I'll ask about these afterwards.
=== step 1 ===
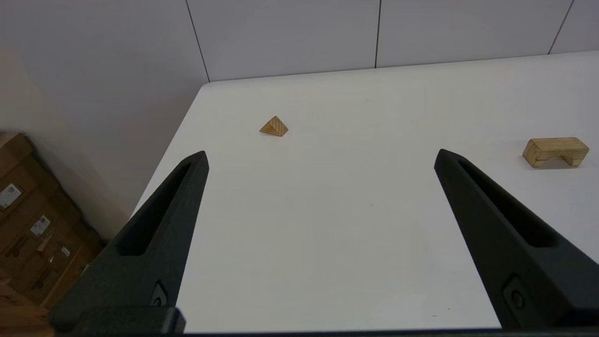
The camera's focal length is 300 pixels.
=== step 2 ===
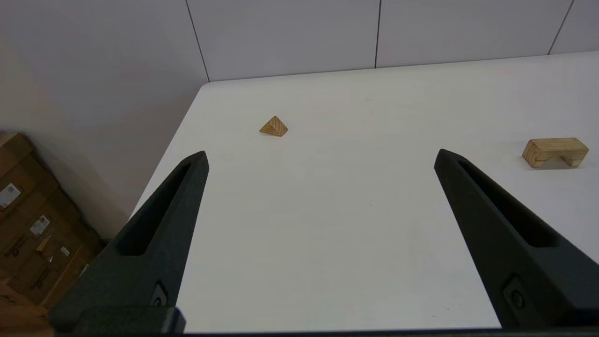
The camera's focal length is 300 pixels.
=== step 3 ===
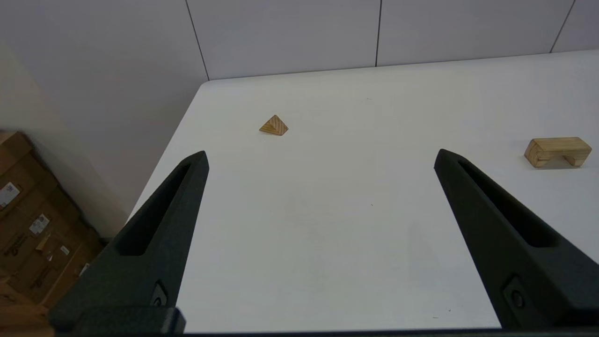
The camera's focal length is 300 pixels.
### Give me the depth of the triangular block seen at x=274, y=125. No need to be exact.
53 centimeters

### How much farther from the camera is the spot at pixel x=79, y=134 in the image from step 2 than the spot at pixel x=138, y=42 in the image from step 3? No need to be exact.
15 centimeters

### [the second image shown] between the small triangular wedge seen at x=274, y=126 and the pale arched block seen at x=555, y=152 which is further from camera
the small triangular wedge

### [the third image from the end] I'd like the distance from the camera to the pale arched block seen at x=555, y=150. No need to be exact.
40 centimeters

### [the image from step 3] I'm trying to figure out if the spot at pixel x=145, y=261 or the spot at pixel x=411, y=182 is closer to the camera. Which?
the spot at pixel x=145, y=261

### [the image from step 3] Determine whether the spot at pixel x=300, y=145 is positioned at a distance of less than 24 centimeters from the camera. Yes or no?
no

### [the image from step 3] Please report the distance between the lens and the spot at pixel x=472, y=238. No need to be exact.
10 centimeters

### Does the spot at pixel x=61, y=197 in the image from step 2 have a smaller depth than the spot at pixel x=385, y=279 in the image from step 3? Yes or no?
no

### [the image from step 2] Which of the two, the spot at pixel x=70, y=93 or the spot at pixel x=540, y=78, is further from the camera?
the spot at pixel x=70, y=93

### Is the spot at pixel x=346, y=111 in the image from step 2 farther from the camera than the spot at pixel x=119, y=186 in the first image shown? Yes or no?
no

